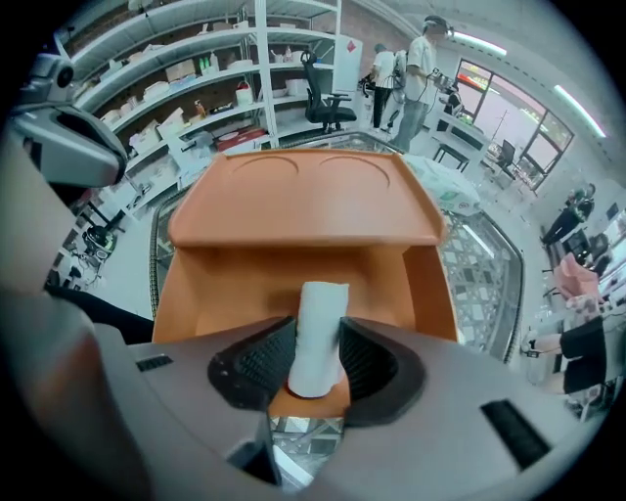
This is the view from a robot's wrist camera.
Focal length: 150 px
Need depth of pixel (369,143) from the camera.
around 15.0 inches
What's nearer the camera in this picture, pixel (425,255) or pixel (357,170)?
pixel (425,255)
More than 20 inches between the camera and pixel (232,141)? (Y/N)
Y
Taking 9 inches as the threshold, is pixel (273,198) beyond it from the camera? (Y/N)
N
Distance of pixel (250,217) from the lens?
around 4.7 inches
